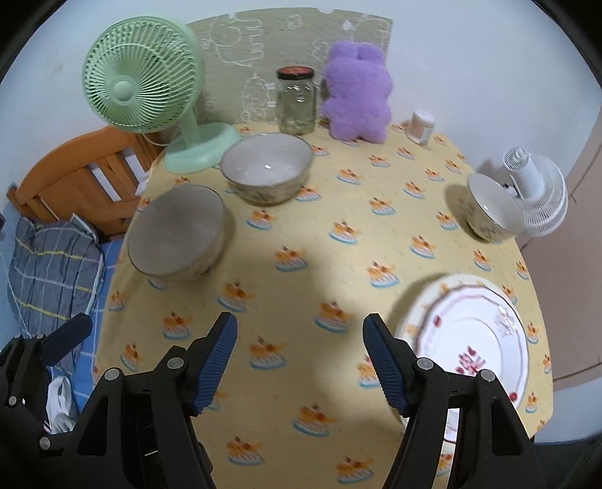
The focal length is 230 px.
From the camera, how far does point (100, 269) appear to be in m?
0.586

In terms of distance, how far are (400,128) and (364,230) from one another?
0.360m

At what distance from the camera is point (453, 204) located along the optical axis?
0.340m

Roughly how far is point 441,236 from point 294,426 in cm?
32.1

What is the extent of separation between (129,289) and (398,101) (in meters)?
0.661

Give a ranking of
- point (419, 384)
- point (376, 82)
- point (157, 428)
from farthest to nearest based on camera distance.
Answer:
point (376, 82) → point (419, 384) → point (157, 428)

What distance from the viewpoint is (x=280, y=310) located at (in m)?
0.255

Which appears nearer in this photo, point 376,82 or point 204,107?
point 376,82

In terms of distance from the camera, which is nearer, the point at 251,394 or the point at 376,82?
the point at 251,394

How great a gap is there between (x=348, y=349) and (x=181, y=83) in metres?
0.392

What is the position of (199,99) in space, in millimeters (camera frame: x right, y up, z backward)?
(-230, 364, -404)

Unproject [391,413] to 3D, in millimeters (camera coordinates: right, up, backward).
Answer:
(98, -165, -191)

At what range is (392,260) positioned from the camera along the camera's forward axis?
0.936ft

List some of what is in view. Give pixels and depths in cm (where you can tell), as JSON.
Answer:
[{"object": "red-patterned plate", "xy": [470, 334], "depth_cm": 20.4}, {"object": "green desk fan", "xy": [143, 78]}, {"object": "white fan", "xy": [534, 192]}, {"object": "yellow printed tablecloth", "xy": [338, 263], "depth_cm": 28.4}]

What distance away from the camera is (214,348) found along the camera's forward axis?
8.6 cm

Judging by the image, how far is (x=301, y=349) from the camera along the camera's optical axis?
23.3 centimetres

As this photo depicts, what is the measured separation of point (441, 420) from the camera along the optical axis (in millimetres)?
46

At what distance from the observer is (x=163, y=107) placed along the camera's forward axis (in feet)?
0.775
